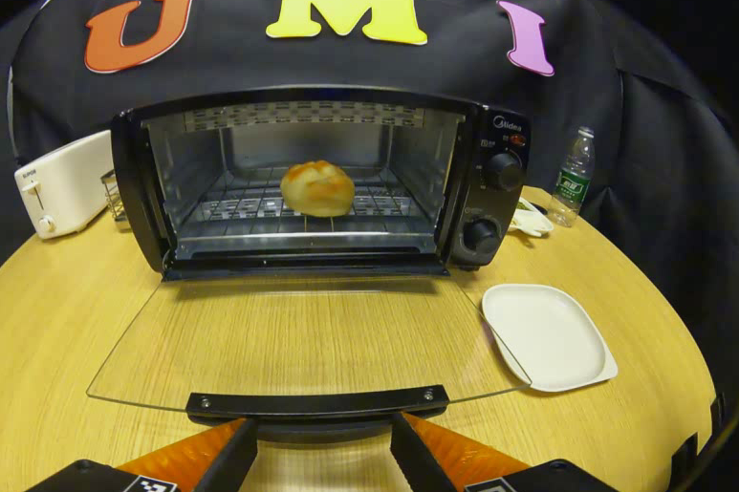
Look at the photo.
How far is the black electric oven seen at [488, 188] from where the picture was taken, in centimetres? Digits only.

20.6

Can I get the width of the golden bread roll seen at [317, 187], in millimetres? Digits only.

65

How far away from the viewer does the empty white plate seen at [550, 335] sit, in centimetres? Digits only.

22.3

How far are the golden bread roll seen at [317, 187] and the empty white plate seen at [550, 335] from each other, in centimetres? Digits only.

25.7

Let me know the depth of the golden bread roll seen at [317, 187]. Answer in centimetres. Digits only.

24.6

